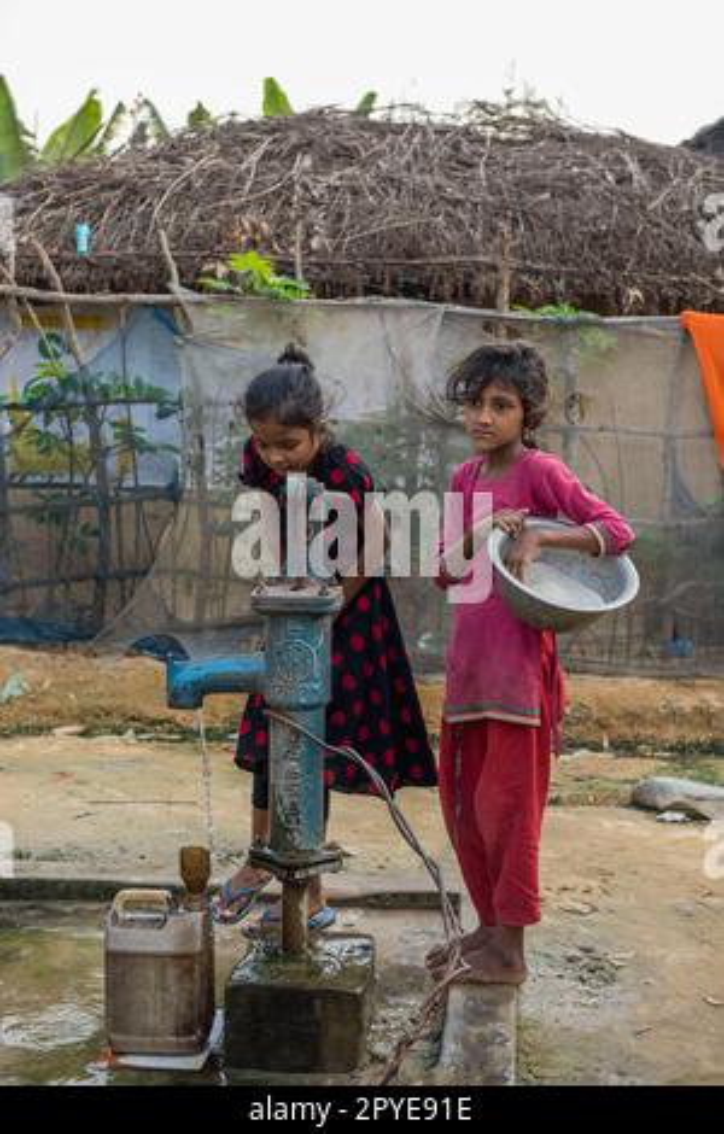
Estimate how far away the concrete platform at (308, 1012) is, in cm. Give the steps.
Endpoints: (224, 1004), (372, 1004)
Actual size ≈ 28.5 cm
Size in the image = 372 - 224 = 148 px
Focal length ≈ 1380 px
Depth = focal length * actual size / size in the image = 1380 * 28.5 / 148 = 265.7 cm
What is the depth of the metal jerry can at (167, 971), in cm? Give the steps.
Endpoints: (159, 889), (159, 1055)
Actual size ≈ 32.4 cm
Size in the image = 1055 - 889 = 166 px
Depth = focal length * actual size / size in the image = 1380 * 32.4 / 166 = 269.3 cm
